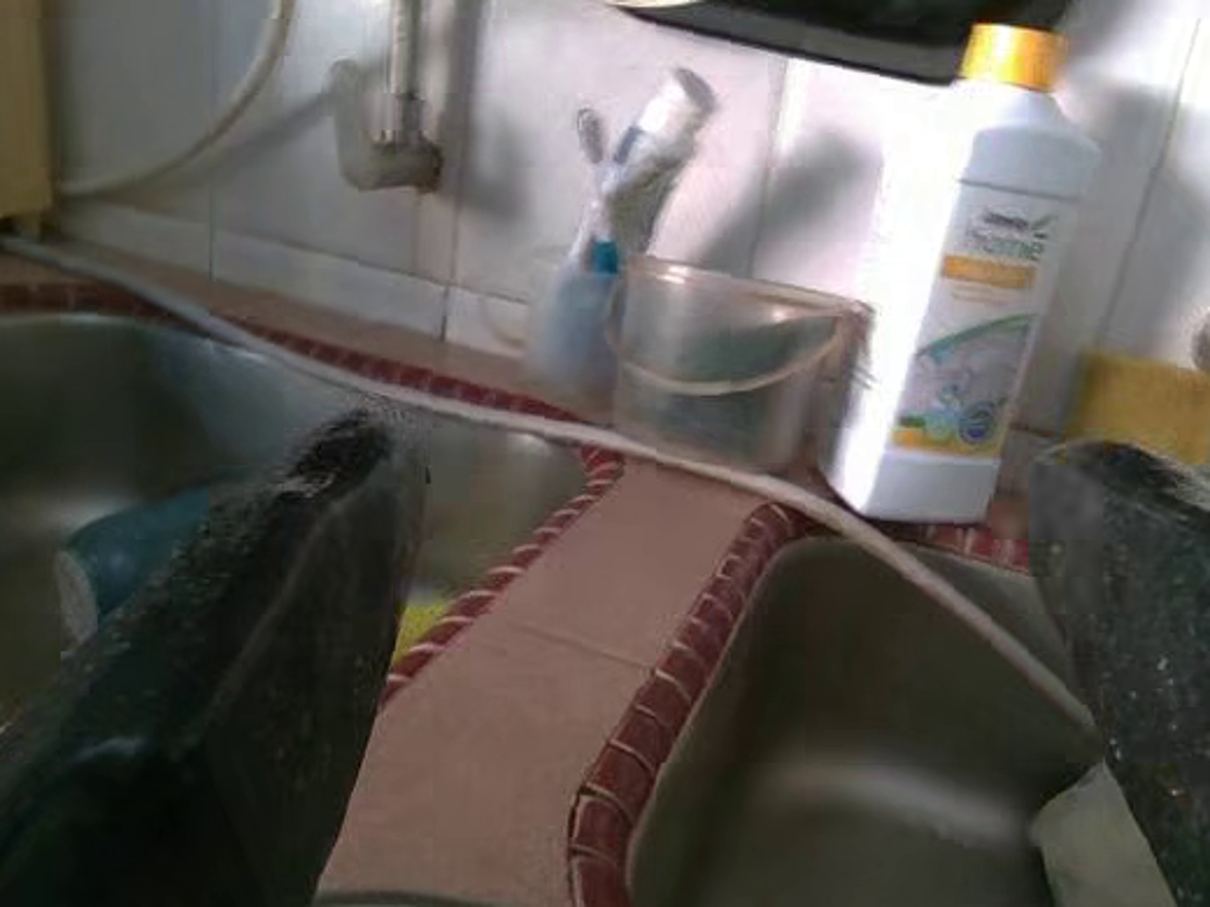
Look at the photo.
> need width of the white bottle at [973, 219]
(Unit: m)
0.083 m or so.
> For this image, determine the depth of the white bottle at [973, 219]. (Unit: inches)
About 15.7 in from the camera.
